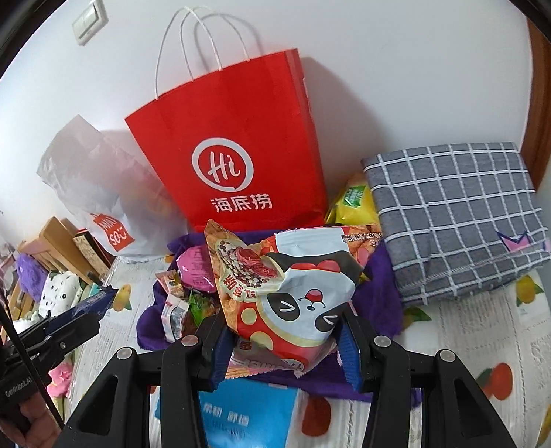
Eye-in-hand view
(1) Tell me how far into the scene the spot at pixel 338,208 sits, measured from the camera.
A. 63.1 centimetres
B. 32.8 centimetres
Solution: B. 32.8 centimetres
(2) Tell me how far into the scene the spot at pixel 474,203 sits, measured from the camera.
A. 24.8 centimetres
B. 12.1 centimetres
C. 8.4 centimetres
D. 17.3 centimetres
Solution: A. 24.8 centimetres
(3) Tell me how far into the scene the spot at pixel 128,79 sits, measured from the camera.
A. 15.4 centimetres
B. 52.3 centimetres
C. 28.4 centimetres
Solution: C. 28.4 centimetres
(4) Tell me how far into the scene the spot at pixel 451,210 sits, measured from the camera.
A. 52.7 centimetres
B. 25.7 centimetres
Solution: B. 25.7 centimetres
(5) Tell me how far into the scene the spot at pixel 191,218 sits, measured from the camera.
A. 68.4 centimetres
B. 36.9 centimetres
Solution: B. 36.9 centimetres
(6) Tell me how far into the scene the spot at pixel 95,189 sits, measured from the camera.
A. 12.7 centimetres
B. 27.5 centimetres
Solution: B. 27.5 centimetres
